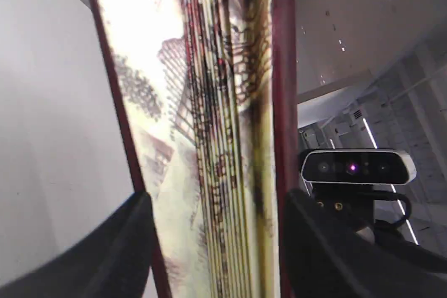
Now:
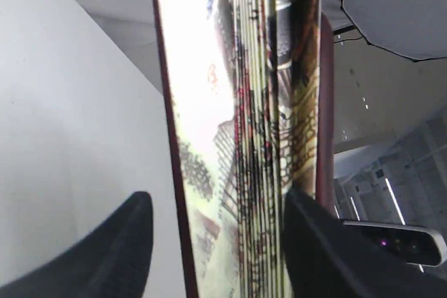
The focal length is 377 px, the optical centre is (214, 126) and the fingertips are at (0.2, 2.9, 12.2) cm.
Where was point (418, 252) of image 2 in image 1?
[386, 172]
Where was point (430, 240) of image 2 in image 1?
[398, 160]
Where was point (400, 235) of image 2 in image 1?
[371, 158]
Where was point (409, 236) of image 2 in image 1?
[378, 159]
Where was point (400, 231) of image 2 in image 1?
[371, 154]
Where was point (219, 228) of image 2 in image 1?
[172, 150]
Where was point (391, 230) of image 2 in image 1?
[363, 153]
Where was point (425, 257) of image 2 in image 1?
[393, 175]
